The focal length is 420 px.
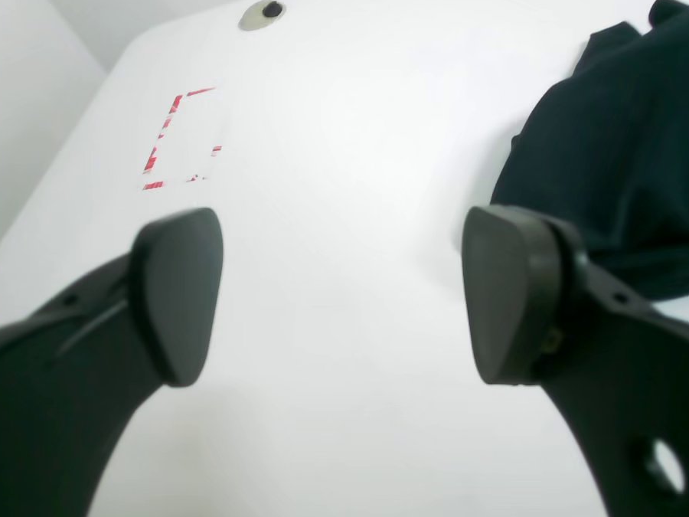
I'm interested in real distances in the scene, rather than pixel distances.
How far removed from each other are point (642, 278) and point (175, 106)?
473mm

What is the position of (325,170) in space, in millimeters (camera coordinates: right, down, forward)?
(-15, -72, 339)

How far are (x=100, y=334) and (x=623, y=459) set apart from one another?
0.297 feet

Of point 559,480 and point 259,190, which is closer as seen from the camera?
point 559,480

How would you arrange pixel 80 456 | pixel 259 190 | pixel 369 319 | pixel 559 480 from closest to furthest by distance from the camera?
pixel 80 456 < pixel 559 480 < pixel 369 319 < pixel 259 190

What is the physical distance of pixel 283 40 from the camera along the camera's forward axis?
1.631 feet

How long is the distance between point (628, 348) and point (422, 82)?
1.136 ft

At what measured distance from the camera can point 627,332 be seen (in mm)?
65

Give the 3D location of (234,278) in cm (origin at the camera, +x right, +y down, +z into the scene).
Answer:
(-7.9, 1.5, 30.4)

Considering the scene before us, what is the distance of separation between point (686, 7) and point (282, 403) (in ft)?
1.148

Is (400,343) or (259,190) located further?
(259,190)

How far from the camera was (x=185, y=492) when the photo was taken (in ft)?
0.734

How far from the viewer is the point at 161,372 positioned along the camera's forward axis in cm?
8.8

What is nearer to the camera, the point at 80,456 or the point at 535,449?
the point at 80,456

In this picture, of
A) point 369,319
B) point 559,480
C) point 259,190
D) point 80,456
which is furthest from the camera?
point 259,190

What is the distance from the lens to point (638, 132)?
0.684 feet

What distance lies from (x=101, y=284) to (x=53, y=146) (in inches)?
31.41

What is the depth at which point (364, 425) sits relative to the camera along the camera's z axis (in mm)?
213

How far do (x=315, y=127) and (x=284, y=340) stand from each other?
8.13 inches

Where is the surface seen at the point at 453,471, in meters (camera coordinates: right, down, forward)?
(0.050, 0.097, 0.187)

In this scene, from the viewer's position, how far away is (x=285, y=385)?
0.790ft

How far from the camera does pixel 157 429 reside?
0.252 meters

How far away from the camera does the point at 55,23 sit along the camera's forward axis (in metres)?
0.730
